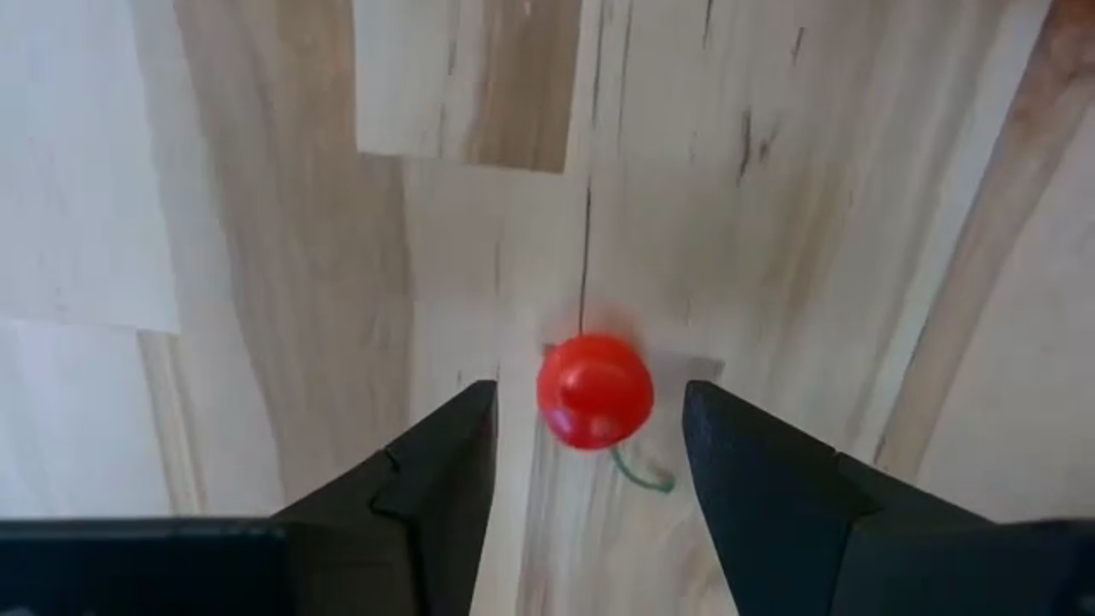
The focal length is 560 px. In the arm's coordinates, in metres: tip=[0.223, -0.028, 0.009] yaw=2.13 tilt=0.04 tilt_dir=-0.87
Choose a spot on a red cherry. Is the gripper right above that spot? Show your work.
Red cherry: pixel (594, 387)
Where the gripper would land: (600, 384)
Error right in the picture: about -0.001 m
Error up in the picture: about -0.001 m
Picture right, in the arm's axes = (cos(yaw), sin(yaw)) = (cos(2.13), sin(2.13)) = (-0.531, 0.848)
Picture up, in the arm's axes = (-sin(yaw), cos(yaw)) = (-0.848, -0.531)
Move = error right * picture right + error up * picture up = -0.001 * (-0.531, 0.848) + (-0.001) * (-0.848, -0.531) = (0.001, 0.000) m
Target = tip + move = (0.223, -0.028) + (0.001, 0.000) = (0.224, -0.028) m
Distance to move = sqrt(0.001^2 + 0.000^2) = 0.001 m
Lined up (within 0.02 m)? 0.001 < 0.02, so yes
